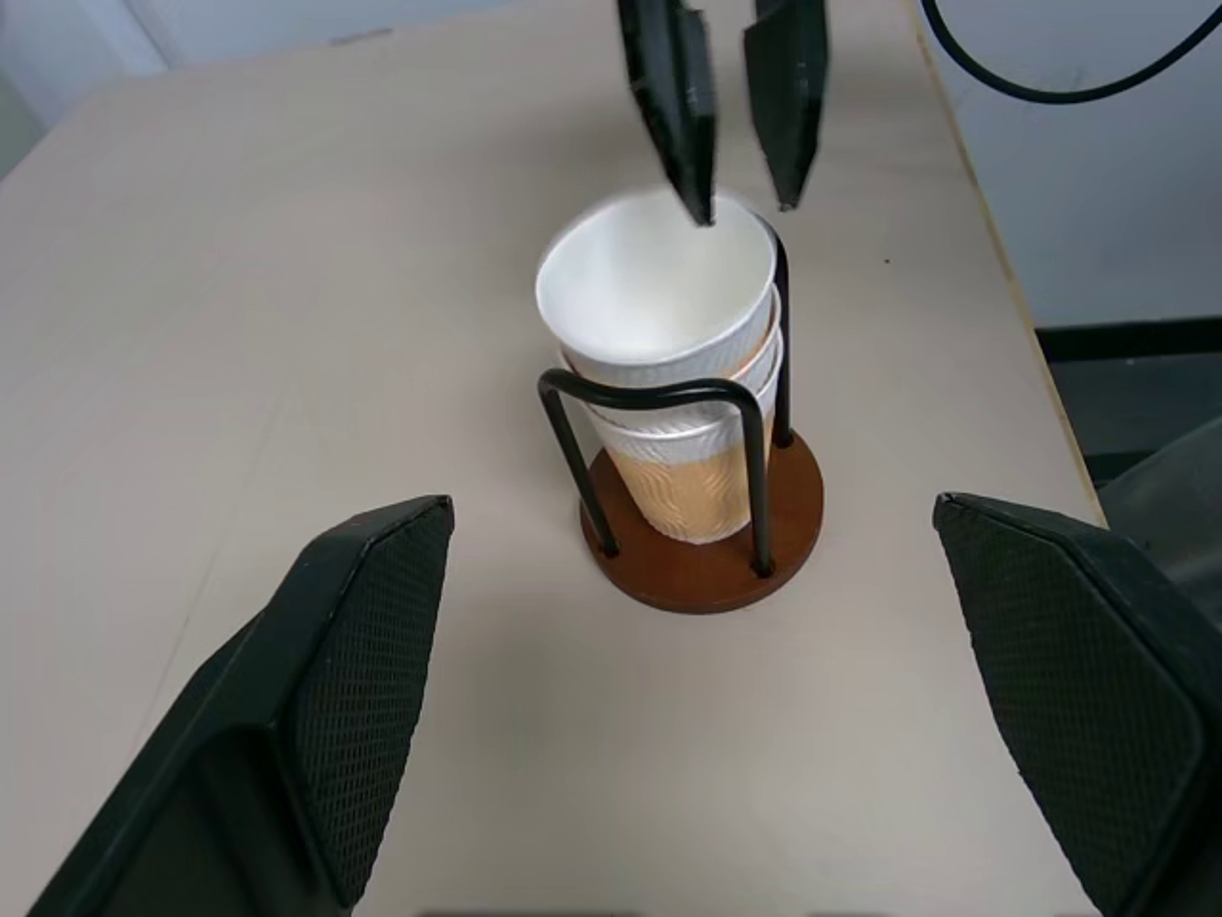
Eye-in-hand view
<question>Set the gripper width for the cup at pixel (652, 297): how wide is it in cm? Return JSON.</question>
<answer>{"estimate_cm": 7.1}</answer>
<question>What's the length of the vector from the holder at pixel (669, 574) to the cup at pixel (652, 297) in cm? Return JSON.</question>
<answer>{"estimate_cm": 10.9}</answer>
<question>Quick one: the cup at pixel (652, 297) or the holder at pixel (669, 574), which is farther out from the camera? Return JSON.</question>
<answer>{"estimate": "holder"}</answer>
